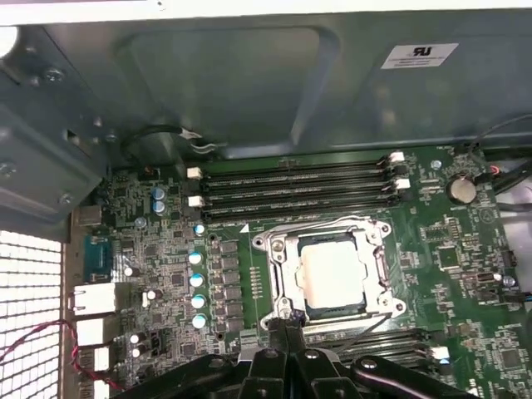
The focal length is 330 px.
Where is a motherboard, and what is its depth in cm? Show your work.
Pixel: (346, 241)
Endpoints: (86, 271), (514, 271)
Span in pixels = 514 - 86 = 428 px
Real span: about 30.8 cm
Distance from the camera = focal length * real span / span in pixels = 330 * 30.8 / 428 = 23.7 cm
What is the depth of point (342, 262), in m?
0.230
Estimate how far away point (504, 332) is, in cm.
23.5
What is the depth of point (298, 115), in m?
0.200
